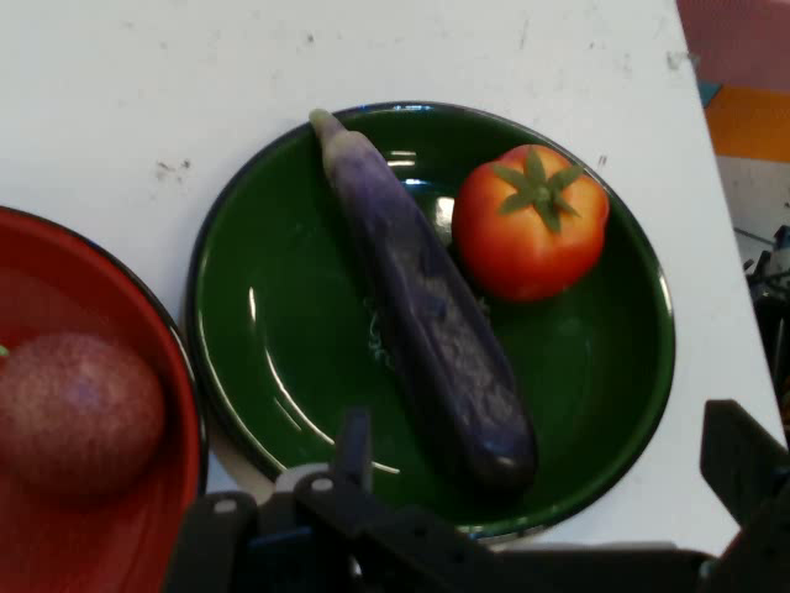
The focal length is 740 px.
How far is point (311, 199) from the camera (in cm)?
38.6
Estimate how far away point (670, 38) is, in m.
0.49
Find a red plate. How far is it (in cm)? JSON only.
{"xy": [73, 544], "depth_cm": 30.2}
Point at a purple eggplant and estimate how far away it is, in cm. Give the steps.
Position in the image: (427, 323)
Edge pixels: (368, 139), (497, 490)
Span in the image = √((497 − 368)² + (490 − 139)²) = 374 px
True span ≈ 18.1 cm
Distance from the camera = focal length × true span / span in the image = 740 × 18.1 / 374 = 35.8 cm
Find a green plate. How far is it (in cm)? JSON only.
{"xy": [298, 335], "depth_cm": 35.8}
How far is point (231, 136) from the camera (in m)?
0.41
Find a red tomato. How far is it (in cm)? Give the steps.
Position in the image: (532, 222)
Edge pixels: (462, 260), (600, 186)
Span in the image = √((600 − 462)² + (260 − 186)²) = 157 px
True span ≈ 7.3 cm
Distance from the camera = focal length × true span / span in the image = 740 × 7.3 / 157 = 34.4 cm
